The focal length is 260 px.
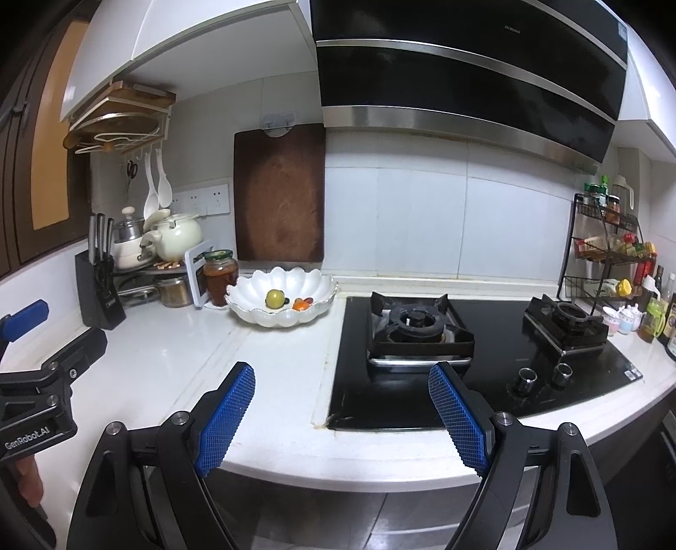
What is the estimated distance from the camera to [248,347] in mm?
516

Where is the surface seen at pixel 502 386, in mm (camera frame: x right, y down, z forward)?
(289, 171, 382)

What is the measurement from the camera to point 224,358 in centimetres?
47.3

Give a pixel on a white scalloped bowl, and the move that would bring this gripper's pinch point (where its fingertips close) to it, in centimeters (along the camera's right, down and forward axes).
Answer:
(253, 316), offset (-18.8, 1.7, 40.1)

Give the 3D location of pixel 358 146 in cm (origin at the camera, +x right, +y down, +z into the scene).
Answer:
(4.5, -39.1, 62.9)

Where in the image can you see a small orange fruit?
(301,304)

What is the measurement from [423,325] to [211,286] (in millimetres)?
553

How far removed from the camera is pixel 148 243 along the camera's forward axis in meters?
0.643

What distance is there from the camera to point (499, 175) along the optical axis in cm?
61.4

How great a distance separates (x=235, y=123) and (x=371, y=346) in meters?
0.722

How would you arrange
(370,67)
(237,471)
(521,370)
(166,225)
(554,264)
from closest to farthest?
(237,471) → (521,370) → (370,67) → (166,225) → (554,264)

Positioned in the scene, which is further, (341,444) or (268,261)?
(268,261)

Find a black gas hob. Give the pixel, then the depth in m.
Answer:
(464,338), 0.448 m

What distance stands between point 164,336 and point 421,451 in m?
0.605

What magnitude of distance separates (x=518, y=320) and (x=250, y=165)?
2.807 feet

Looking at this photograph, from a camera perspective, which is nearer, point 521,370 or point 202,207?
point 521,370

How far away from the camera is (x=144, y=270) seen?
60.9 centimetres

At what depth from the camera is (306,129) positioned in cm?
59.6

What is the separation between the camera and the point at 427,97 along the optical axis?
0.449m

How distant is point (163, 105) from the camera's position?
0.474 meters

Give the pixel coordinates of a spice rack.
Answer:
(604, 253)

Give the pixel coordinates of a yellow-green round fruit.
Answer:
(275,298)
